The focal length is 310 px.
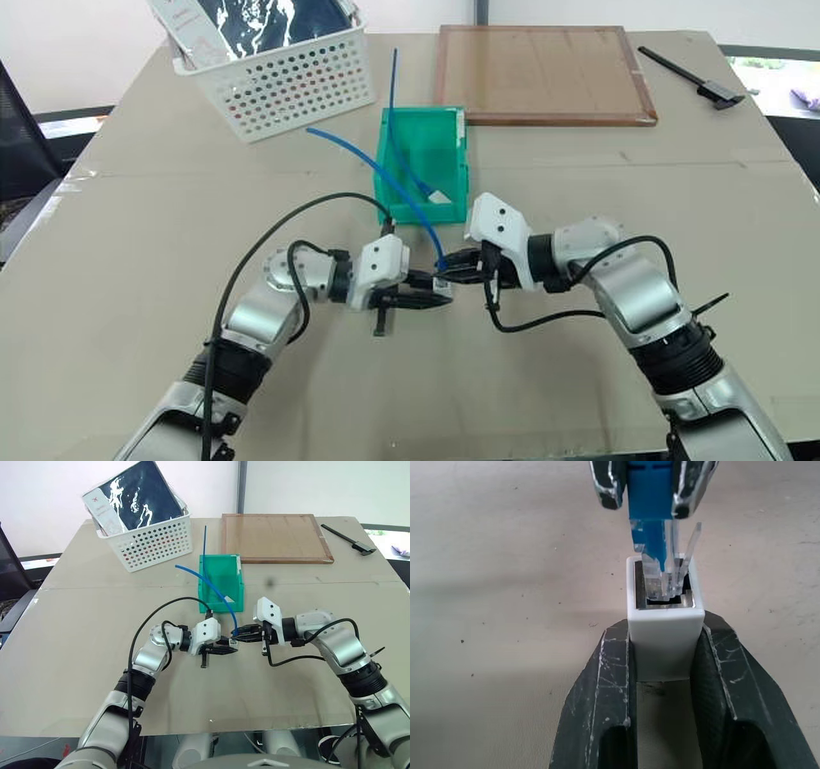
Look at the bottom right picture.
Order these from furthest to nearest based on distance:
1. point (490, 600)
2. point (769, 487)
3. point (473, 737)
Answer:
point (769, 487)
point (490, 600)
point (473, 737)

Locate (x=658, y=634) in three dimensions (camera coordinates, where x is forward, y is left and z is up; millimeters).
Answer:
(76, -11, -5)

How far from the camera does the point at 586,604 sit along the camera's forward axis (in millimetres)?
105

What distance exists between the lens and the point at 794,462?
14.5 cm

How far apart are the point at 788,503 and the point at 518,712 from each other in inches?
5.29

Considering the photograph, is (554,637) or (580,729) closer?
(580,729)

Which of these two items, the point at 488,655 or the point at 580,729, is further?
the point at 488,655

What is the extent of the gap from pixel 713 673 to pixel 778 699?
0.01 m

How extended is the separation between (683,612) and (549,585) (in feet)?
0.19

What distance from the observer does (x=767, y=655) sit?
0.286ft

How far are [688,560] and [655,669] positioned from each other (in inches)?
1.26

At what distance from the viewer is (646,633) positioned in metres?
0.08

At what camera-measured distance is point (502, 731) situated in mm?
84

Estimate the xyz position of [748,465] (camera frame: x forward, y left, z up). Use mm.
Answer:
(145, -66, 74)

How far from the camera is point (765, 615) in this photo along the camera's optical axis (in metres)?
0.10

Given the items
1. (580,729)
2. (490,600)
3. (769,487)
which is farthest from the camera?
(769,487)

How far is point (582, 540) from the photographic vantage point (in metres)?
0.12

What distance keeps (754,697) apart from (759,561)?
0.216 feet

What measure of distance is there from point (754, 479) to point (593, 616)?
0.10m

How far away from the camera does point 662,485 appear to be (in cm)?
5.9

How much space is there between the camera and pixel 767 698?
6.0 centimetres

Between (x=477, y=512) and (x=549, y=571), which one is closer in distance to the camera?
(x=549, y=571)

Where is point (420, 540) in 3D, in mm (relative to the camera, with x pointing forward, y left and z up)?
(134, 83, 32)
